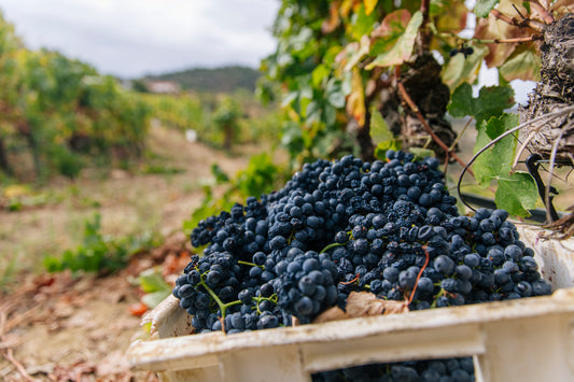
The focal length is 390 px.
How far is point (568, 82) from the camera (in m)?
0.34
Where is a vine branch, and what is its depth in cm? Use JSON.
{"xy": [424, 121], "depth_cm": 52.3}
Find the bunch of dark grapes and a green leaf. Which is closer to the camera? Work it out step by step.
Bunch of dark grapes: at (307, 285), depth ≈ 29.1 cm
Green leaf: at (497, 152), depth ≈ 40.3 cm
Comparison: 29.1 < 40.3
Closer to the camera: bunch of dark grapes
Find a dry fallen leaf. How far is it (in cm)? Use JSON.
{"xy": [362, 308], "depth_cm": 30.8}
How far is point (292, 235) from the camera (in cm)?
37.6
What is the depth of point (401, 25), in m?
0.52
